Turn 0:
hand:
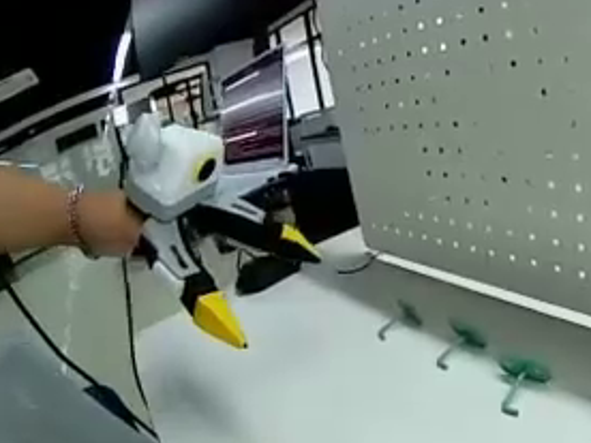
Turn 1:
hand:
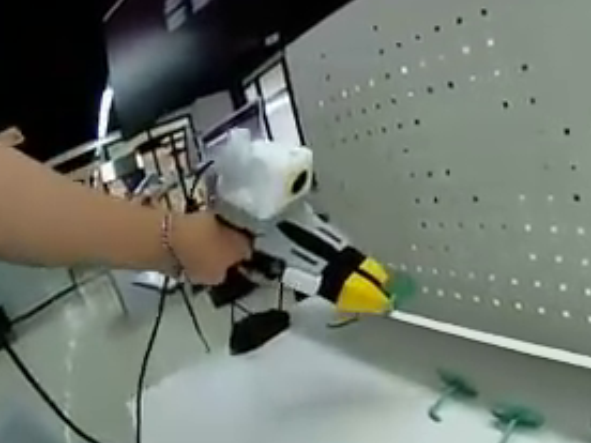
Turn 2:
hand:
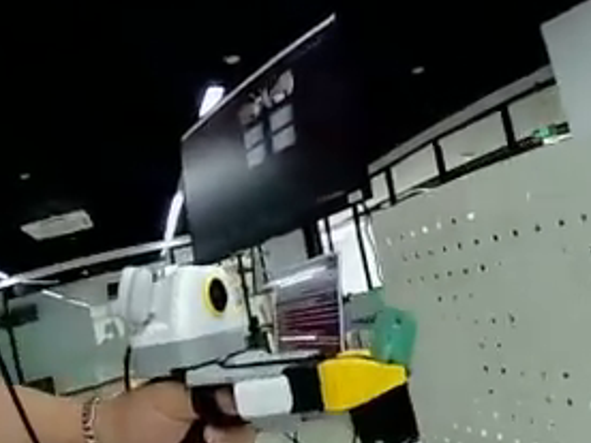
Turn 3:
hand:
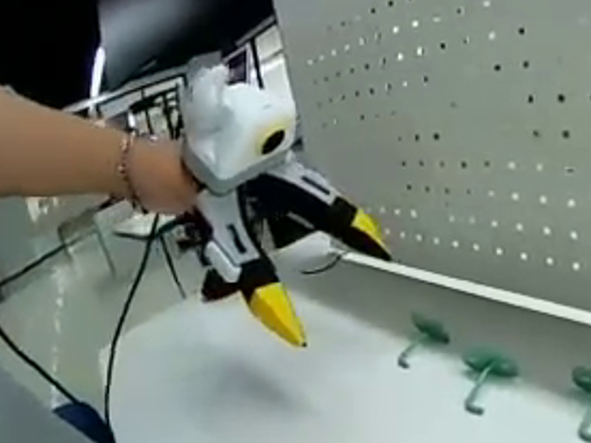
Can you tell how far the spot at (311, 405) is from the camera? 32.5 cm
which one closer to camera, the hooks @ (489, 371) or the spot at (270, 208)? The hooks @ (489, 371)
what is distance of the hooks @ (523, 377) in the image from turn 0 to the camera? 29.0 cm
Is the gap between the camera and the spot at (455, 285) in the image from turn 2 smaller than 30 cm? No
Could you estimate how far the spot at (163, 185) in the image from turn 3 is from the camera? 36.4 cm
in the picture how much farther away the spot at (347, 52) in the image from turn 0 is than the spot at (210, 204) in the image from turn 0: 10.4 cm
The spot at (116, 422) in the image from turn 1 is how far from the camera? 215.4 cm
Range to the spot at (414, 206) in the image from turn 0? 50.5 cm
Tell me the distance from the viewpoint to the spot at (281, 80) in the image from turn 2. 87.7 cm
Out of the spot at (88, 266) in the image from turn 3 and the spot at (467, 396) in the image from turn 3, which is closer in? The spot at (467, 396) in the image from turn 3
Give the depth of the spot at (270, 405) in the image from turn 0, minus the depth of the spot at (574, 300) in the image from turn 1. 6.5 cm
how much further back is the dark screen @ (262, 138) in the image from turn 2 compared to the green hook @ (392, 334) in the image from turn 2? 68.3 cm
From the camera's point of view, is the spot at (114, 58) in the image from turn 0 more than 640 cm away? No
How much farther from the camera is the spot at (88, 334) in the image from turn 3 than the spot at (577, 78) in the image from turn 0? 261.4 cm
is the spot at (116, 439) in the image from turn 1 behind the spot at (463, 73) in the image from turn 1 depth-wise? Yes
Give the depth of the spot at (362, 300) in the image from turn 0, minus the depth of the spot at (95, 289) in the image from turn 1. -542.3 cm
